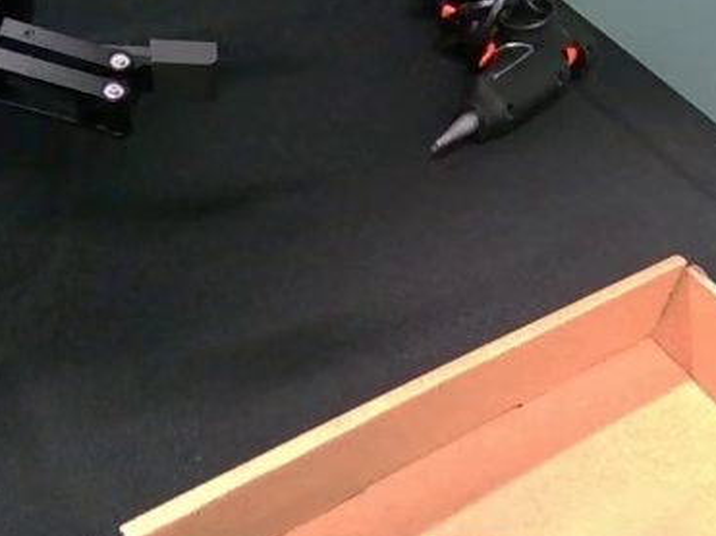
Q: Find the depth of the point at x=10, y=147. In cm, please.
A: About 34.0 centimeters from the camera.
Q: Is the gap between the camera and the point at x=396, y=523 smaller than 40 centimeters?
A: yes
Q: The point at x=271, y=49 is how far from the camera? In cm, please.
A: It's 40.6 centimeters away.
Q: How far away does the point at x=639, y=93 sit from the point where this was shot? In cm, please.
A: It's 40.5 centimeters away.
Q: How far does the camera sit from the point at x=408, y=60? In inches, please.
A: The camera is 16.0 inches from the point at x=408, y=60.
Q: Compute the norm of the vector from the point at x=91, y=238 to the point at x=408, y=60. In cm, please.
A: That's roughly 19.0 centimeters.
